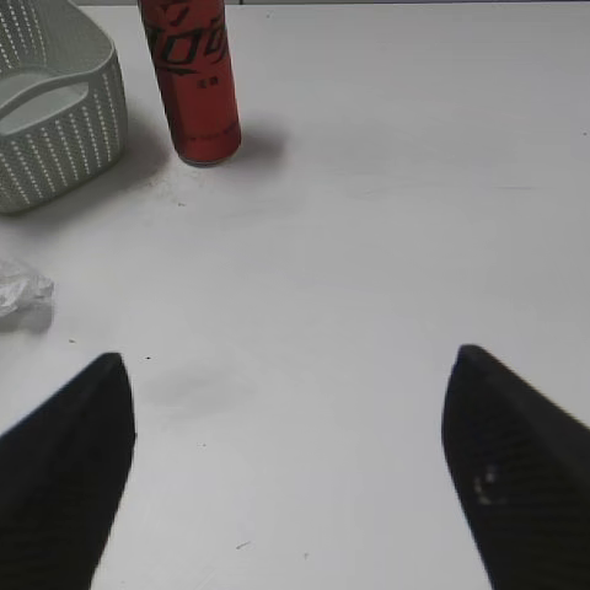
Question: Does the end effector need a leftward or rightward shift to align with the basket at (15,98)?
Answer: left

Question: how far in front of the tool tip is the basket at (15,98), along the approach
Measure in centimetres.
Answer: 29.4

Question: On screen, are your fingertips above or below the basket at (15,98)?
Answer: below

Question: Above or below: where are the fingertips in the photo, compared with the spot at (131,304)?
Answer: below

